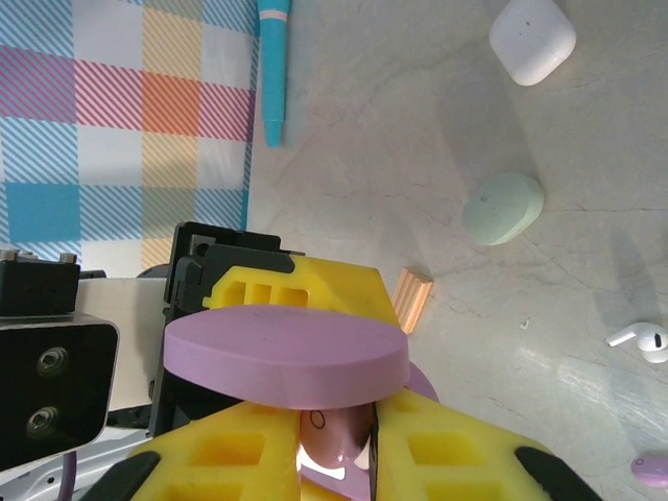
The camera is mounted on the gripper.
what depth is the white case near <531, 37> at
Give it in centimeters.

about 26.7 cm

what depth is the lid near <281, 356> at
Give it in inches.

about 2.8 in

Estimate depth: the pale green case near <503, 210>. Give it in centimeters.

about 28.5 cm

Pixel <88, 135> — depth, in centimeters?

about 59.5 cm

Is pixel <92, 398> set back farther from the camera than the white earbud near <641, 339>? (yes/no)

no

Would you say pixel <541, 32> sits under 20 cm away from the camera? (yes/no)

no

